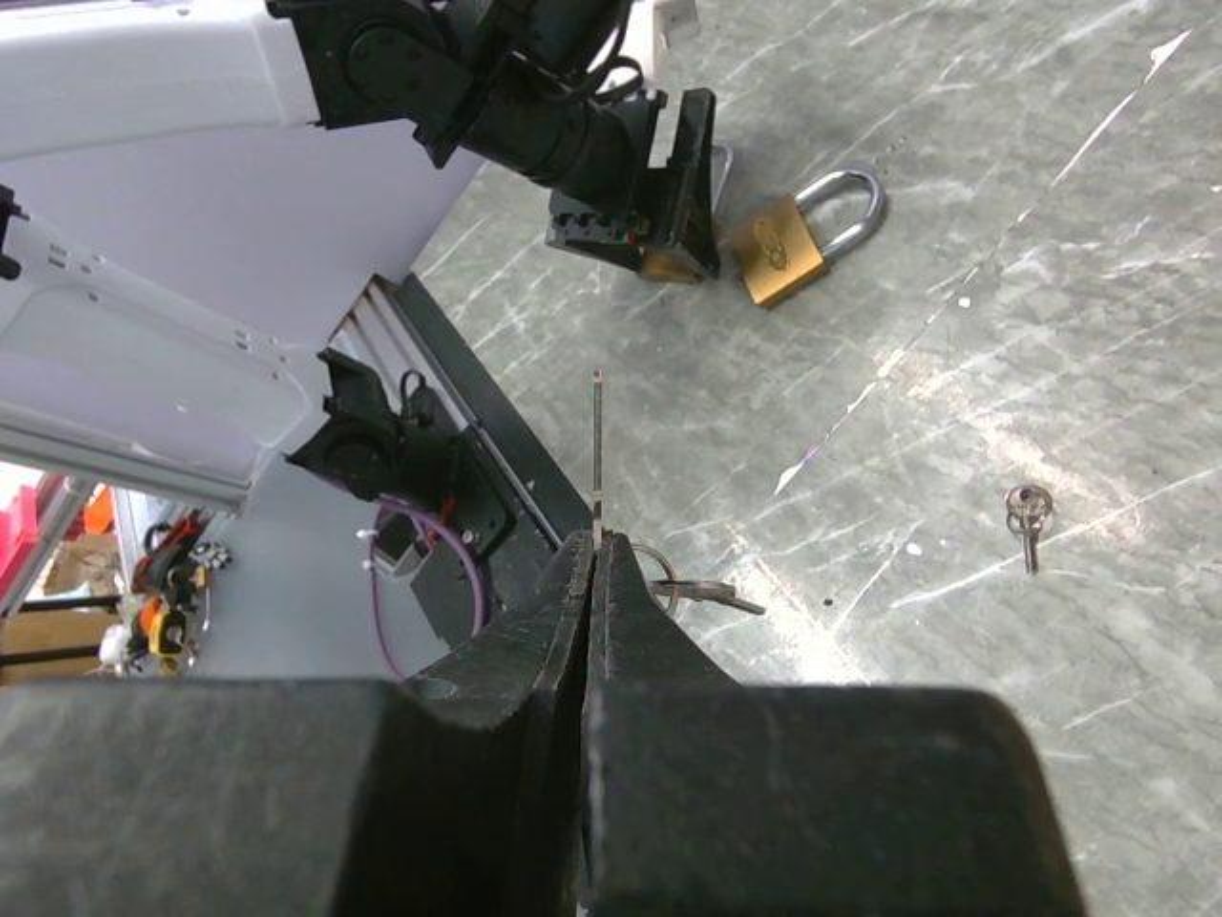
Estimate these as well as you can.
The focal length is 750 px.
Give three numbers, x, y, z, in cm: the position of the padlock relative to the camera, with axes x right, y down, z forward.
(10.0, -13.1, 48.7)
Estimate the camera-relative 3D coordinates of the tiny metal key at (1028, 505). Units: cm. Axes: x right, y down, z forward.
(20.0, 2.5, 37.0)
